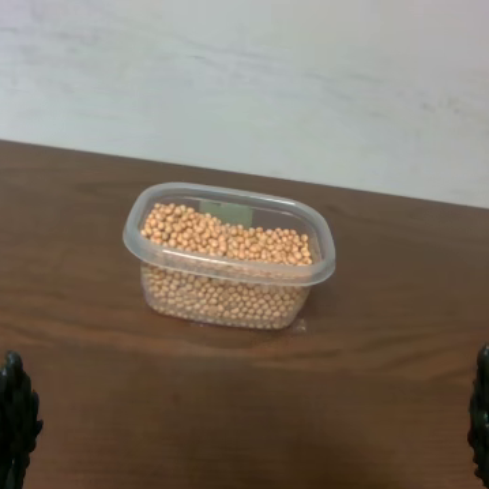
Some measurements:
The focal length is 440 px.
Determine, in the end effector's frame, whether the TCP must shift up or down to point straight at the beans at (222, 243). down
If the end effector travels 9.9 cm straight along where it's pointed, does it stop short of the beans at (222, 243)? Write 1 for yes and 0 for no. 1
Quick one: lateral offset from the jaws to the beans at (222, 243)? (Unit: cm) left by 1.9
